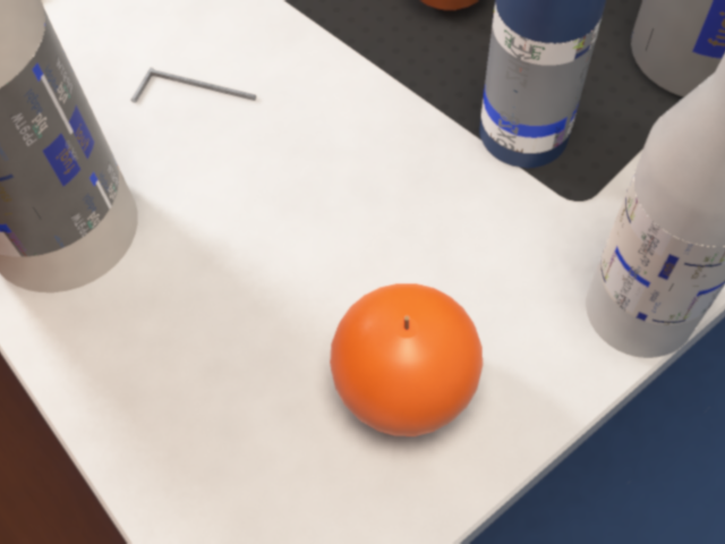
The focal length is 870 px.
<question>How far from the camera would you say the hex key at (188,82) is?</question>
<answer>~0.566 metres</answer>
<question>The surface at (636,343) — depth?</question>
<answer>~0.451 metres</answer>
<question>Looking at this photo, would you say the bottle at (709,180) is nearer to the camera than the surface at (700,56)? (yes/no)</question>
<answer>Yes</answer>
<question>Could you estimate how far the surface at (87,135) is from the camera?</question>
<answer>~0.435 metres</answer>
